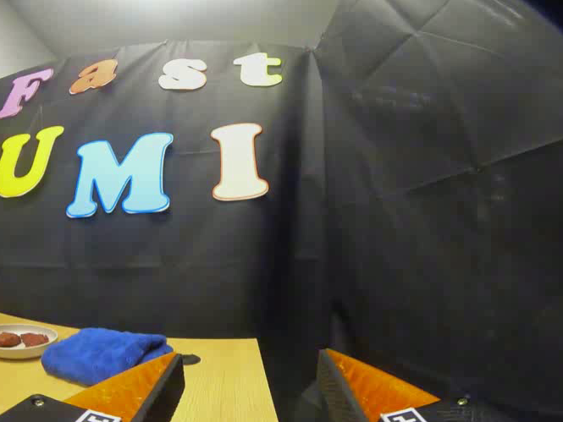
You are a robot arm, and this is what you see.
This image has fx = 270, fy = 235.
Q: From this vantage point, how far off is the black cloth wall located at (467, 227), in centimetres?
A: 40.2
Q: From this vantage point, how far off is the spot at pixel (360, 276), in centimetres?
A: 66.6
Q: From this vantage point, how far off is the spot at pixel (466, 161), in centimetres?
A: 41.0
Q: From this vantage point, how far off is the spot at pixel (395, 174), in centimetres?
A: 58.7
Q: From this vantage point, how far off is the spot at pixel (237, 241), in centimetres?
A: 73.9
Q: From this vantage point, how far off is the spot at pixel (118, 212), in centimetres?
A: 68.7
